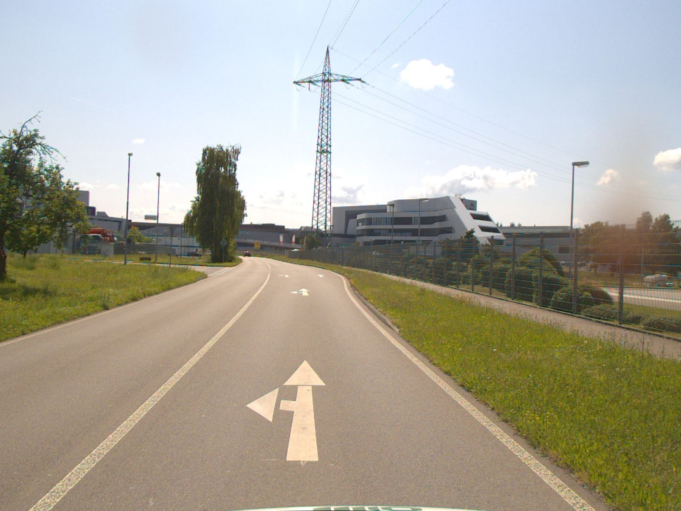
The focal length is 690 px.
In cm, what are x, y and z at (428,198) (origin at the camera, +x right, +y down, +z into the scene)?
(888, -549, 6911)

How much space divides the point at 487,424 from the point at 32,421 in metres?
4.15

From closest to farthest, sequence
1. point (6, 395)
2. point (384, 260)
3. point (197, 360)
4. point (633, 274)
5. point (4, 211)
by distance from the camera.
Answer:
point (6, 395) < point (197, 360) < point (633, 274) < point (4, 211) < point (384, 260)

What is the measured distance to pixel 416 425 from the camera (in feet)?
20.9

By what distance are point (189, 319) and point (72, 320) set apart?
2.57 meters

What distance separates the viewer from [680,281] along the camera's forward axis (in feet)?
42.6

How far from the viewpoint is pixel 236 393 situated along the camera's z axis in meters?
7.58

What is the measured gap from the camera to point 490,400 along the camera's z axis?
24.1 ft

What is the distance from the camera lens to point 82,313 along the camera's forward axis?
53.3ft

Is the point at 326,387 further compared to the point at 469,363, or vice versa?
the point at 469,363

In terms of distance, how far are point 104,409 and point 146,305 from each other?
13.6 metres

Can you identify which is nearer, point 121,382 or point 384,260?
point 121,382

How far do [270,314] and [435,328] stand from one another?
5.52 meters

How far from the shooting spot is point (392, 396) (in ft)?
24.9

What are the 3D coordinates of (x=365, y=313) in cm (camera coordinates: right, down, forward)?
(65, 144, 1791)

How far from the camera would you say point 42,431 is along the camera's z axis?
234 inches

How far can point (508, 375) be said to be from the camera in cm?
831

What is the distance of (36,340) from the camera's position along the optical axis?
1191 centimetres

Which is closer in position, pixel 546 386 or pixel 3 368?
pixel 546 386

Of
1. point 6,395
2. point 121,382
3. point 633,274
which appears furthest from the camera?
point 633,274

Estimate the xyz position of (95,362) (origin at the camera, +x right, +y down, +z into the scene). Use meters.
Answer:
(-3.47, 1.44, 9.71)

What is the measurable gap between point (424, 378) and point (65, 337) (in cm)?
715

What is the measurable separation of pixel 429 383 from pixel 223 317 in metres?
9.22
